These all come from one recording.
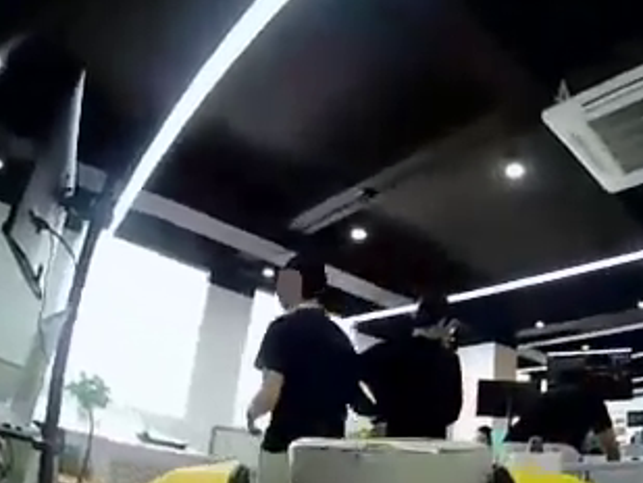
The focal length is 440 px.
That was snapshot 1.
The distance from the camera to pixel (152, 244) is 4.80 m.
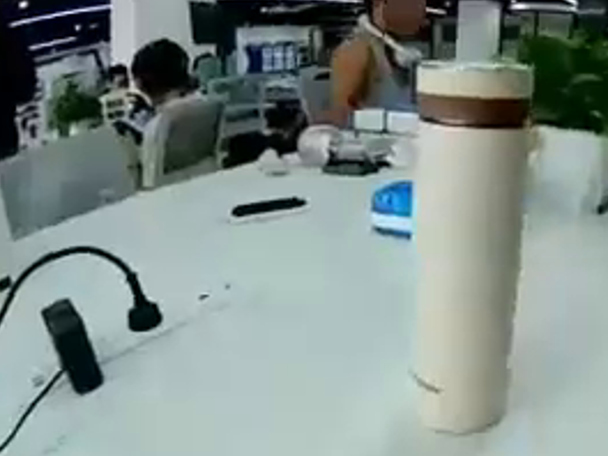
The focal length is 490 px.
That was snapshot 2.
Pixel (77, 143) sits 1.13 m from the camera.
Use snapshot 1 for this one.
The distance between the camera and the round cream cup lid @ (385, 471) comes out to 0.09 m.
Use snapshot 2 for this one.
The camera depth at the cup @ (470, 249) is 0.23 m.
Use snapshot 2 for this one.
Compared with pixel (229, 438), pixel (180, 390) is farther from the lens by 0.06 m.
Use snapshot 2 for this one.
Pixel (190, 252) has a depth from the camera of 0.66 m.
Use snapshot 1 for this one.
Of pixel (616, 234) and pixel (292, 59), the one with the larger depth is pixel (616, 234).
